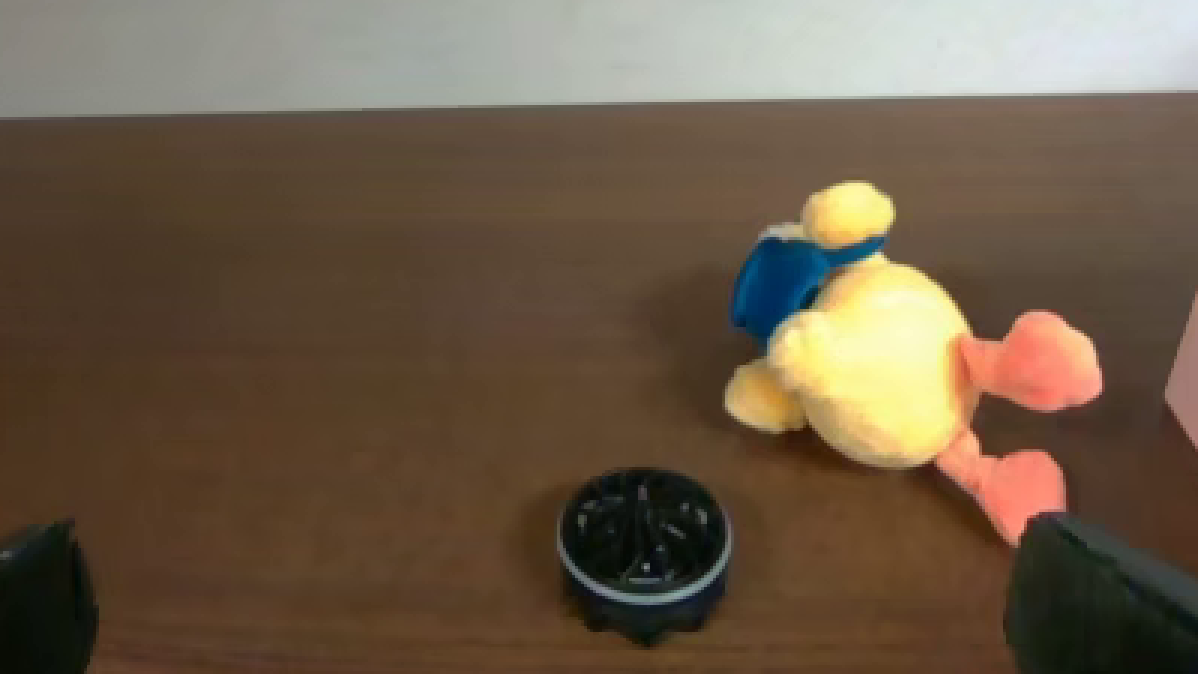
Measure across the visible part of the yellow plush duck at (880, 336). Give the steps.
Real span ≈ 10.7 cm
Edges: (744, 276), (1045, 409)
Span in the image = √((1045 - 744)² + (409 - 276)²) = 329 px
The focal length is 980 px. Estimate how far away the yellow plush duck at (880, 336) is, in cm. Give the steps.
Depth = focal length · real span / span in the image = 980 · 10.7 / 329 = 31.9 cm
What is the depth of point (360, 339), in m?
0.423
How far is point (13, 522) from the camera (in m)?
0.342
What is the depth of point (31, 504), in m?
0.349
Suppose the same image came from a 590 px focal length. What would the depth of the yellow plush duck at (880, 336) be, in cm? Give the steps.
Depth = focal length · real span / span in the image = 590 · 10.7 / 329 = 19.2 cm
